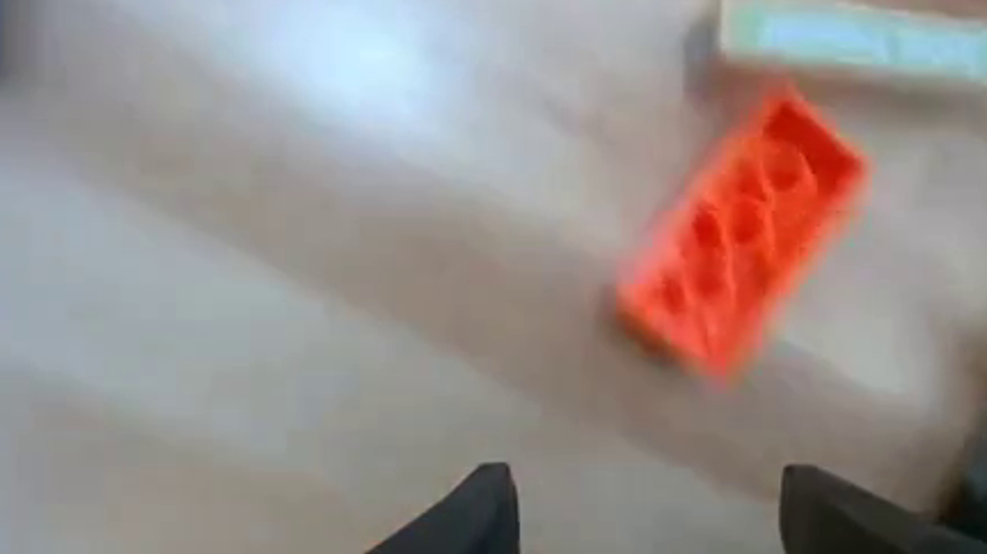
1. Where is the tan bar at pixel x=859, y=44 vertically relative to where my hand is pointing, in the wrist camera image? Roughly is fine. Reply in plain English.
Estimate: 7 centimetres up.
2. distance from camera to the tan bar at pixel x=859, y=44? Roughly is fine. Reply in plain English.
19 centimetres, roughly.
3. what in-plane offset gets the end effector aligned with the orange block at pixel x=745, y=230 in the wrist cam view
Roughly is fine. Reply in plain English.
3 centimetres right and 2 centimetres up should do it.
4. Would the gripper still be short of the orange block at pixel x=745, y=230 after advancing 4 centimetres in the direction it points? (yes/no)
Yes
5. Could you work out how far sideways the hand needs to shift to line up with the tan bar at pixel x=859, y=44? Roughly is fine. Reply in plain English.
Around 6 centimetres right.
